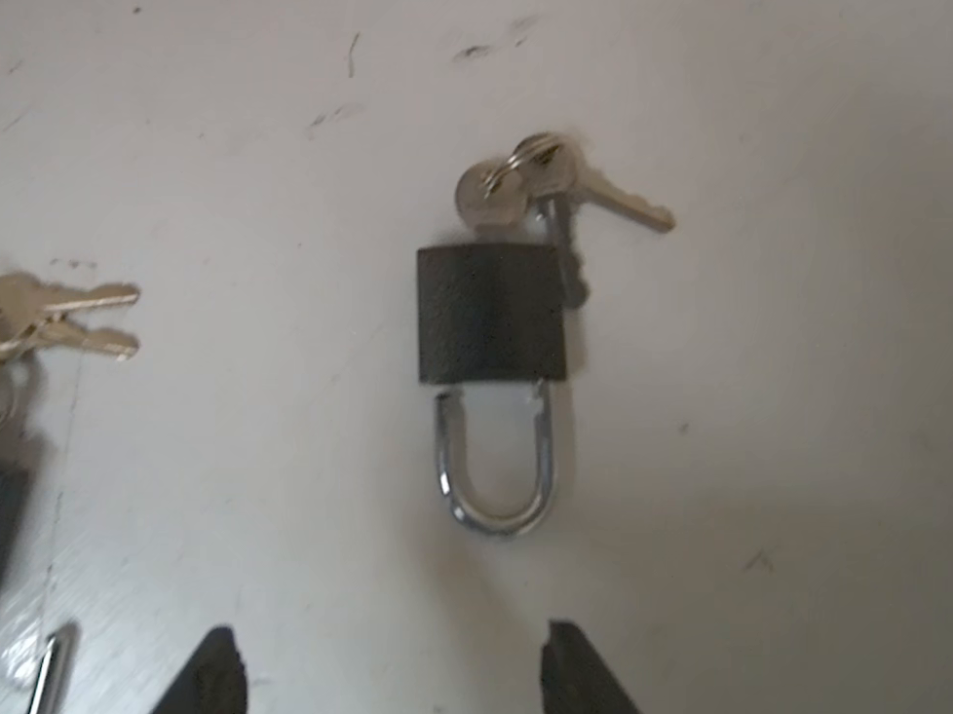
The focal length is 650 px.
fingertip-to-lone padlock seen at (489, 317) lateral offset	2.2 centimetres to the right.
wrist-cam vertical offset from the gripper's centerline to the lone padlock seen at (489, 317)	1.8 centimetres up.
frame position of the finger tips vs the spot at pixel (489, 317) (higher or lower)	Lower.
